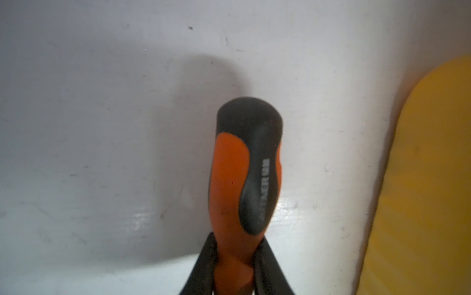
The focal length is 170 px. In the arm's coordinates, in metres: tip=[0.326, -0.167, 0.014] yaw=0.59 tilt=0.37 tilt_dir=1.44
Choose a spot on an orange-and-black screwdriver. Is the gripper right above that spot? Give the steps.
Orange-and-black screwdriver: pixel (221, 269)
Spot straight below the gripper: (234, 238)
Error right in the picture ≈ -0.011 m
Error up in the picture ≈ 0.005 m (as if seen from straight overhead; perspective puts the point's pixel below the landing spot)
Picture right, in the arm's axes = (cos(yaw), sin(yaw)) = (cos(0.59), sin(0.59)) = (0.831, 0.556)
Picture up, in the arm's axes = (-sin(yaw), cos(yaw)) = (-0.556, 0.831)
Move = error right * picture right + error up * picture up = -0.011 * (0.831, 0.556) + 0.005 * (-0.556, 0.831) = (-0.012, -0.002) m
Goal = tip + move = (0.326, -0.167) + (-0.012, -0.002) = (0.314, -0.169) m
Distance to move = sqrt((-0.012)^2 + (-0.002)^2) = 0.012 m
Lined up (within 0.02 m)? 0.012 < 0.02, so yes
